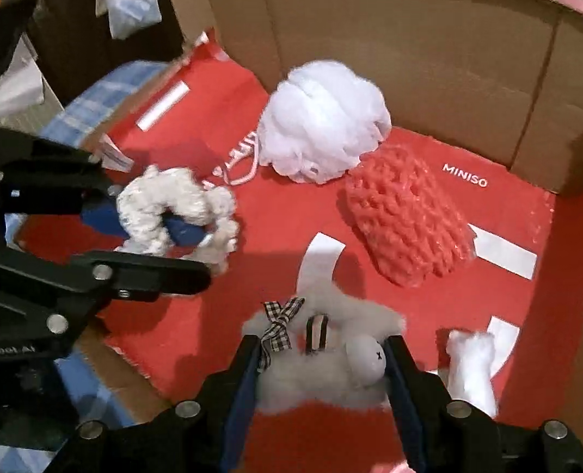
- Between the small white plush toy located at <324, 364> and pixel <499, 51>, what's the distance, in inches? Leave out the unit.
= 7.9
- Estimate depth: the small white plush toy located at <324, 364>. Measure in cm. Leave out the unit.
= 9.9
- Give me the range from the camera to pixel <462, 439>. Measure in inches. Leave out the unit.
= 2.3
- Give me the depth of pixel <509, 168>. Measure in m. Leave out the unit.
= 0.212
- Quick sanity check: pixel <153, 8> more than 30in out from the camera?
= Yes
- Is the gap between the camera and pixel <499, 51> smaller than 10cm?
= No
